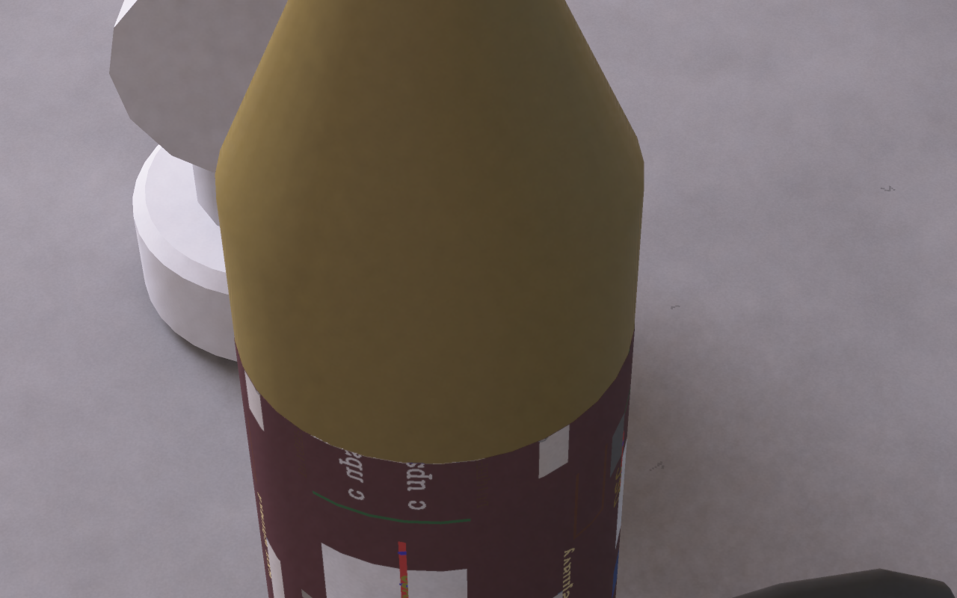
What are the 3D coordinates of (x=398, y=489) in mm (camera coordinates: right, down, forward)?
(-14, 34, 364)

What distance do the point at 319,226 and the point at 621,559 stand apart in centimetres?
22.3

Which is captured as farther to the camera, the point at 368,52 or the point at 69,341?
the point at 69,341

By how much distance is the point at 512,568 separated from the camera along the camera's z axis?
38.4cm

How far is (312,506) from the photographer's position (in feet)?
1.241

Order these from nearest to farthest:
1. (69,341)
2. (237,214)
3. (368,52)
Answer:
(368,52) < (237,214) < (69,341)

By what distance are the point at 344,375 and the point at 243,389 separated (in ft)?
0.143

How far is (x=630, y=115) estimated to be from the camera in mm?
656

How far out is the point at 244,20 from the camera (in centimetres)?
49.6

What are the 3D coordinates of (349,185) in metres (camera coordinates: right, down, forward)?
(-0.021, -0.018, 0.326)

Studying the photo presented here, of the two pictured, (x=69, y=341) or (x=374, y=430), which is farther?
(x=69, y=341)

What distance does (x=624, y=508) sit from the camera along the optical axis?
54.2 centimetres

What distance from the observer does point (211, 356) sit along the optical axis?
582mm

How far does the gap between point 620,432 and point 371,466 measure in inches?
2.14

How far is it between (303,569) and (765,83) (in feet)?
1.061

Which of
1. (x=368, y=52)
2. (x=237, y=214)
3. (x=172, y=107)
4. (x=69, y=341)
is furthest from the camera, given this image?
(x=69, y=341)

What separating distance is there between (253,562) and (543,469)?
181mm

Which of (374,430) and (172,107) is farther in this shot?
(172,107)

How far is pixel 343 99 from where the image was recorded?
32.2cm

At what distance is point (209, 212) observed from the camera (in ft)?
1.871

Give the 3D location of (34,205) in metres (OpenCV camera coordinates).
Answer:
(-0.138, -0.029, 0.627)

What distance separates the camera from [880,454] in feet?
1.819

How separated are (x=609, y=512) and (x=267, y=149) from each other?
11.2cm
